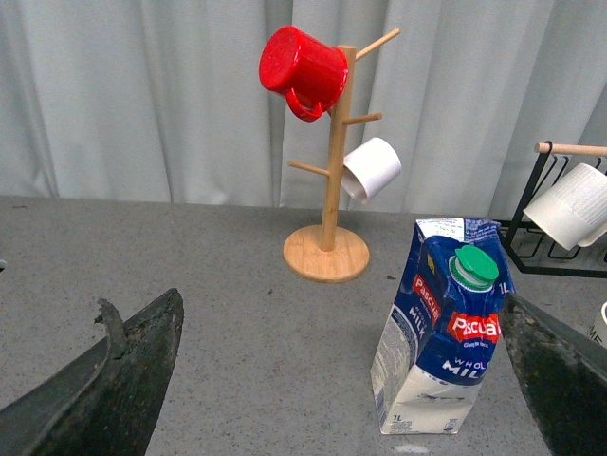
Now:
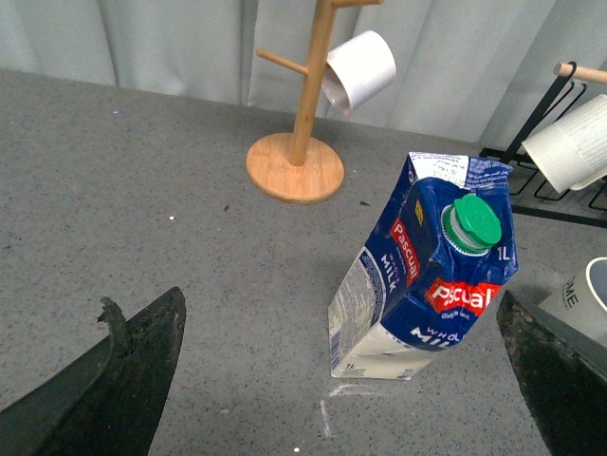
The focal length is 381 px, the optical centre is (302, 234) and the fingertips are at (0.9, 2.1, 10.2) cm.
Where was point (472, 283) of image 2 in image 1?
[484, 315]
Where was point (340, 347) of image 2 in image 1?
[385, 402]
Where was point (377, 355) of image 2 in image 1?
[420, 400]
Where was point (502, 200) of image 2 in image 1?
[495, 248]
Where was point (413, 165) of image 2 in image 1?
[420, 229]
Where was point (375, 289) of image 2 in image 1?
[408, 340]
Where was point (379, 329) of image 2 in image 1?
[416, 370]
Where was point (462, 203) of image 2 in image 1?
[462, 251]
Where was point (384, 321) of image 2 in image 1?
[419, 362]
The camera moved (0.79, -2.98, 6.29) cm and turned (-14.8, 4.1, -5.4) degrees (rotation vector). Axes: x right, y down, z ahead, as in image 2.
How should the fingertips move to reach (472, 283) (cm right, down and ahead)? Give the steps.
In image 1: (484, 315)
Lens distortion: small
Corrected for the turn = (484, 315) rotated by (14.8, -4.1, 5.4) degrees = (444, 229)
Parallax in y = 229 - 283 = -54 px
Pixels from centre = 229 - 234 = -5 px
Depth = (focal length × move down - pixels from centre × move ahead) / parallax = (381 × (-2.98) - (-5) × 6.29) / (-54) = (-1135.38 - (-31.45)) / (-54) = -1103.93 / (-54) = 20.4 cm
Right of the camera = (x - centre x) × depth / focal length = (472 - 302) × 20.4 / 381 = 9.1 cm
Down from the camera = (y - centre y) × depth / focal length = (283 - 234) × 20.4 / 381 = 2.6 cm
From the fingertips = (right, down, depth) - fingertips = (9.1, 2.6, 20.4) - (0.9, 2.1, 10.2) = (8.2, 0.5, 10.2) cm
If I closed now, would that point be between the fingertips? no
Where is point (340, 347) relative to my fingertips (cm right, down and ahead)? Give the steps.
In image 1: (385, 402)
Lens distortion: small
Corrected for the turn = (385, 402) rotated by (14.8, -4.1, 5.4) degrees = (341, 298)
Parallax in y = 298 - 347 = -49 px
Pixels from centre = 298 - 234 = 64 px
Depth = (focal length × move down - pixels from centre × move ahead) / parallax = (381 × (-2.98) - 64 × 6.29) / (-49) = (-1135.38 - 402.56) / (-49) = -1537.94 / (-49) = 31.4 cm
Right of the camera = (x - centre x) × depth / focal length = (340 - 302) × 31.4 / 381 = 3.1 cm
Down from the camera = (y - centre y) × depth / focal length = (347 - 234) × 31.4 / 381 = 9.3 cm
From the fingertips = (right, down, depth) - fingertips = (3.1, 9.3, 31.4) - (0.9, 2.1, 10.2) = (2.2, 7.2, 21.2) cm
If I closed now, would that point be between the fingertips? no
